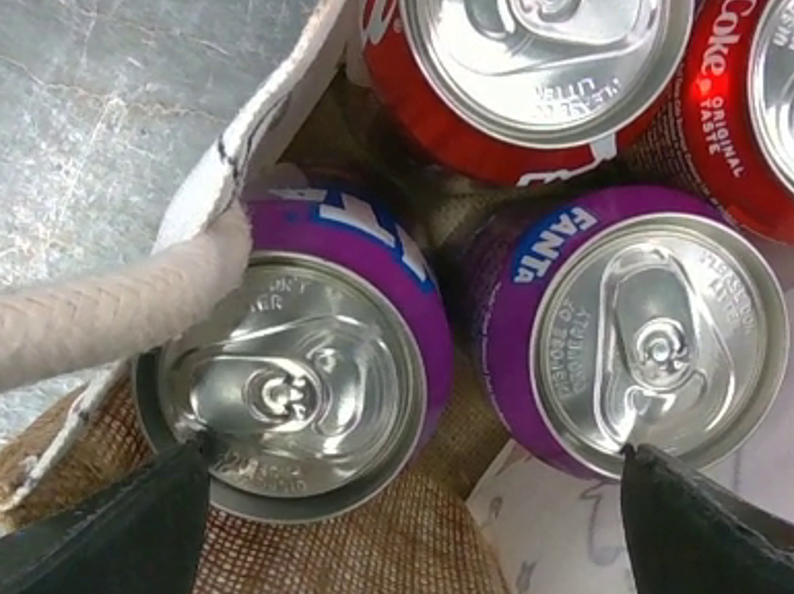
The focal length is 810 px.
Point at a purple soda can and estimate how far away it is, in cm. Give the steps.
Pixel: (623, 316)
Edge pixels: (475, 352), (785, 308)
Apparent size = sqrt((785 - 475)^2 + (352 - 308)^2) = 313 px
Actual size: about 6.4 cm
Distance from the camera = focal length * actual size / apparent size = 810 * 6.4 / 313 = 16.6 cm
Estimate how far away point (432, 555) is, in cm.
21.2
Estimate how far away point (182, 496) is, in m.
0.135
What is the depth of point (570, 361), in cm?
15.9
